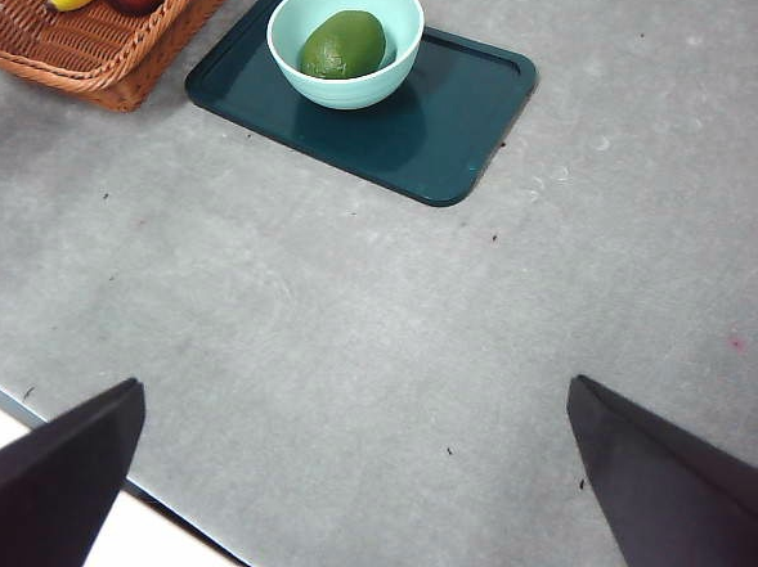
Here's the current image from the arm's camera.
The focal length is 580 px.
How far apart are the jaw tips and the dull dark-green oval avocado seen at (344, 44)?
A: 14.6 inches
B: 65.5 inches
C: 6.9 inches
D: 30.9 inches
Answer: A
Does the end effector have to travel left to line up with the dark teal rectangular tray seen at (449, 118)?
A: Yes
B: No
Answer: B
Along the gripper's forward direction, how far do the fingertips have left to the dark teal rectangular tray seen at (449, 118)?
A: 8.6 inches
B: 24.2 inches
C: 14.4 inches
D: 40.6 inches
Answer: C
